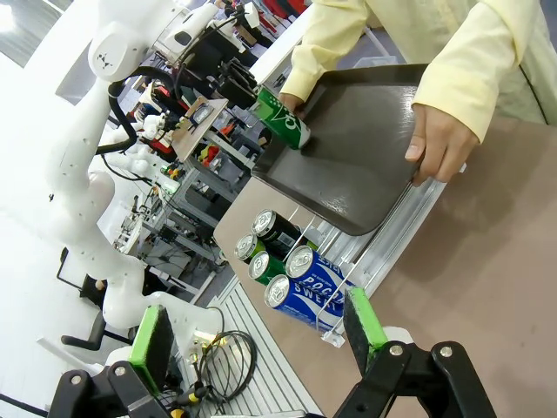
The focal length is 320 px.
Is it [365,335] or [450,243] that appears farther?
[450,243]

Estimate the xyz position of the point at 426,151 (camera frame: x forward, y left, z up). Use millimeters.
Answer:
(351, -178, 79)

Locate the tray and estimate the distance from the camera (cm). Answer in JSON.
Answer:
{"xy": [358, 165], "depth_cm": 48.3}

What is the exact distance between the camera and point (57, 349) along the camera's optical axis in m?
0.891

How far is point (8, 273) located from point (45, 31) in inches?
122.15

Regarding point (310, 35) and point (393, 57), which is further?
point (393, 57)

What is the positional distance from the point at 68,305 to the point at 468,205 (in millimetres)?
3627

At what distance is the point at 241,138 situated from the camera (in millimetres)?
3186

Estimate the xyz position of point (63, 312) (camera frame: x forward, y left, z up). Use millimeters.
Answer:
(2720, 2310, -1028)

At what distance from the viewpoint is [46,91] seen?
3160mm

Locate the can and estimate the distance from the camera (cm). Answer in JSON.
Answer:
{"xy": [284, 117], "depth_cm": 53.8}

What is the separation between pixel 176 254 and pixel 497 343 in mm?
3448

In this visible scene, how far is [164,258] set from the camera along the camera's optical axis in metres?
3.376

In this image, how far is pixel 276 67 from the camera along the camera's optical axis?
182.8cm

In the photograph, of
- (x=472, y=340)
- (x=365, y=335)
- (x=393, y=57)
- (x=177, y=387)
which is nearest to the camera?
(x=365, y=335)

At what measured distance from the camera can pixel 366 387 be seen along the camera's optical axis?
79 mm

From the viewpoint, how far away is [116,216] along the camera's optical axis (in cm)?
266.9

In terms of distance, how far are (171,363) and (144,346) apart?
46.30 inches

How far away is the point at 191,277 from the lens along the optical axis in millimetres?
3271
